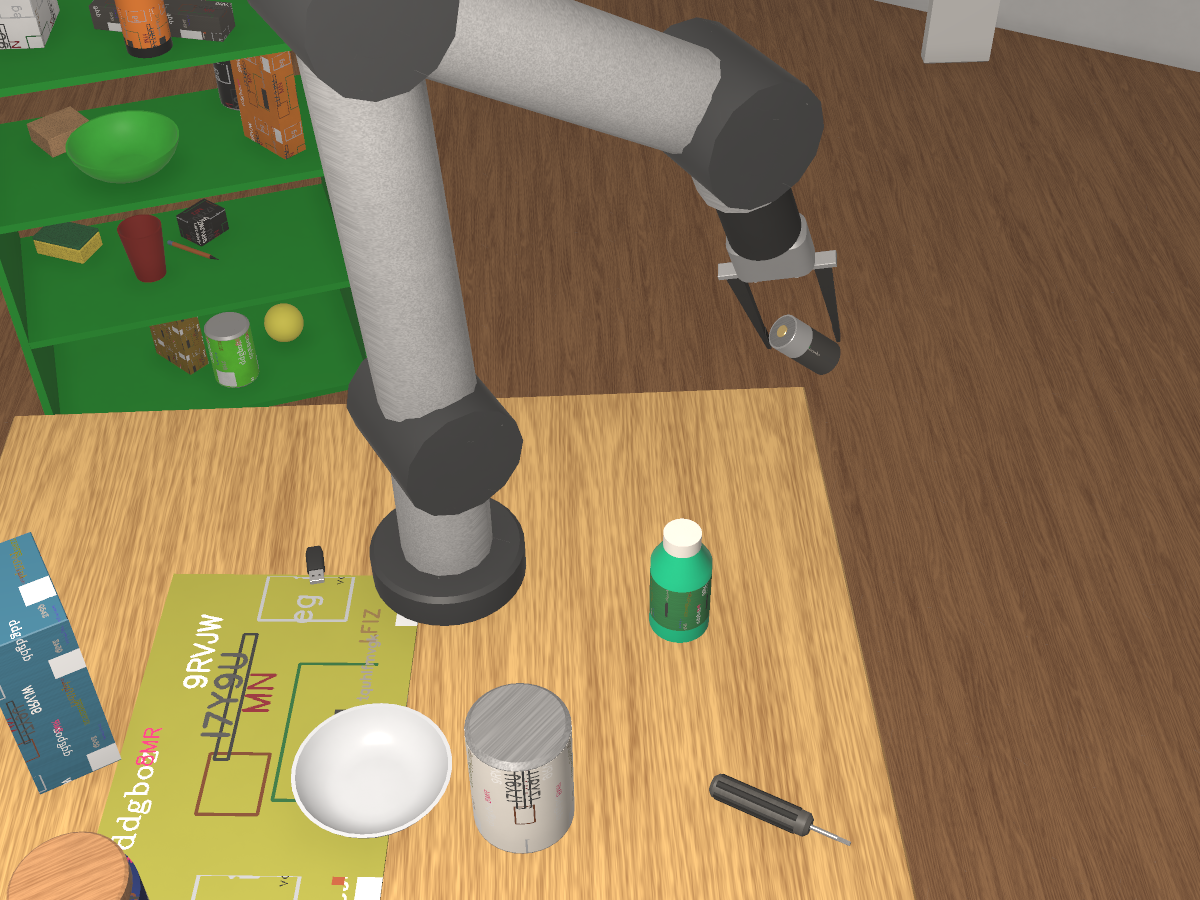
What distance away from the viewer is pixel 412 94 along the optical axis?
0.951 metres

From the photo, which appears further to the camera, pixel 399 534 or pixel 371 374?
pixel 399 534

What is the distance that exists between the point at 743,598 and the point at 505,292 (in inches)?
62.15

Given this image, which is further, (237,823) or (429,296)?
(237,823)

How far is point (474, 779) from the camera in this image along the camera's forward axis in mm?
1063

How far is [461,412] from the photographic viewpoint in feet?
3.672

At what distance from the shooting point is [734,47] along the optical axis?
42.16 inches

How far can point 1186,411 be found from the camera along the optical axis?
2526mm

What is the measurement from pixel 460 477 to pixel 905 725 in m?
1.111

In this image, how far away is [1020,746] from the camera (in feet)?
6.713

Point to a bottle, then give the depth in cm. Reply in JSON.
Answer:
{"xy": [680, 583], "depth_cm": 119.2}

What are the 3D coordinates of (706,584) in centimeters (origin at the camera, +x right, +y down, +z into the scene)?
(8.4, 10.6, 120.7)

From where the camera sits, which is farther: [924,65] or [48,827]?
[924,65]

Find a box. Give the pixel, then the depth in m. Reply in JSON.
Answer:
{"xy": [46, 675], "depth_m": 1.069}

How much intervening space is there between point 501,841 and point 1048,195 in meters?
2.251

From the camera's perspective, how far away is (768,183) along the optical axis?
42.86 inches

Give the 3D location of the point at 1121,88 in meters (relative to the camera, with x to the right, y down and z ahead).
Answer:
(1.114, -0.773, 3.272)

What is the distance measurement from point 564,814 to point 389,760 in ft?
0.489

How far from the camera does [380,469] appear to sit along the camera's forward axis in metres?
1.391
